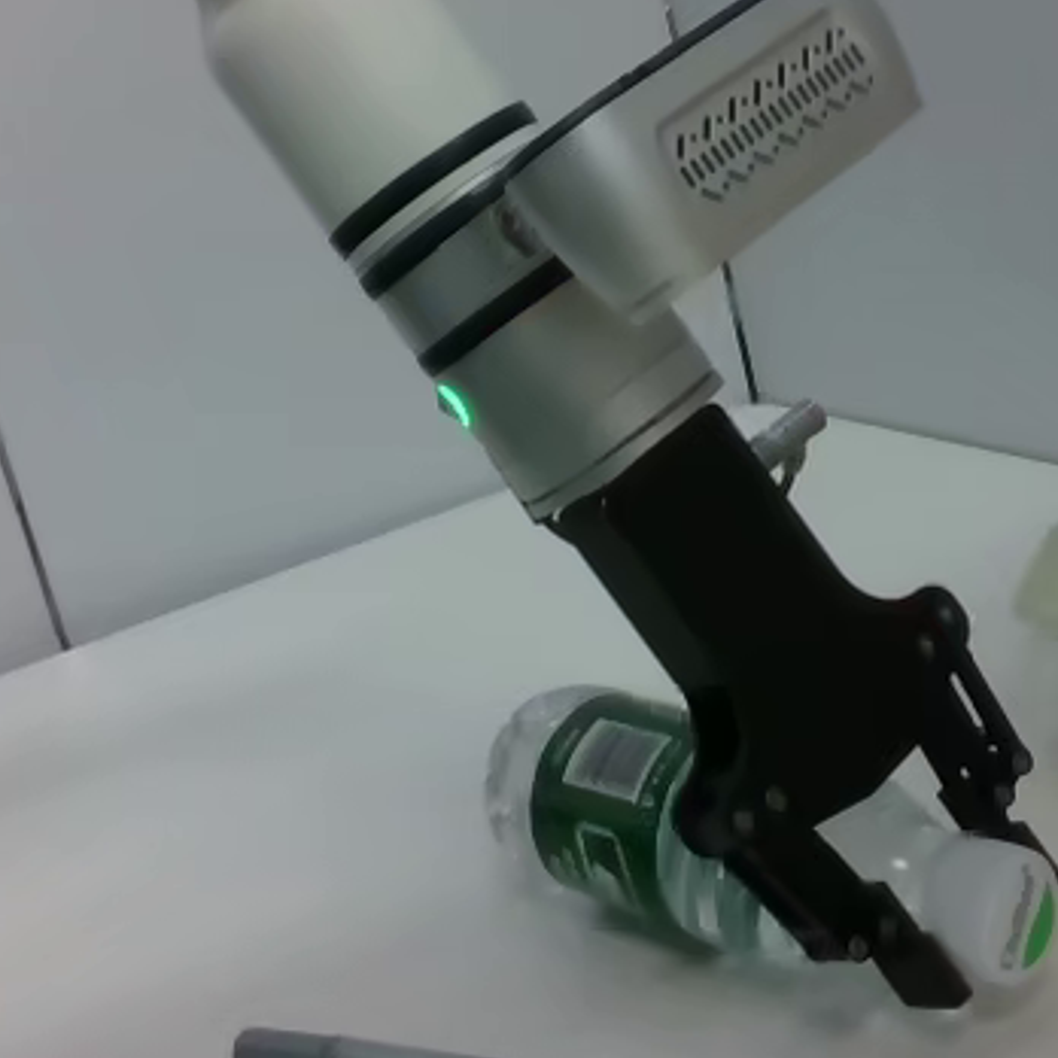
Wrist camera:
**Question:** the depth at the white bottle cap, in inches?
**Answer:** Roughly 17.2 in

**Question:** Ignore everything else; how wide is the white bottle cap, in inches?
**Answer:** Roughly 1.2 in

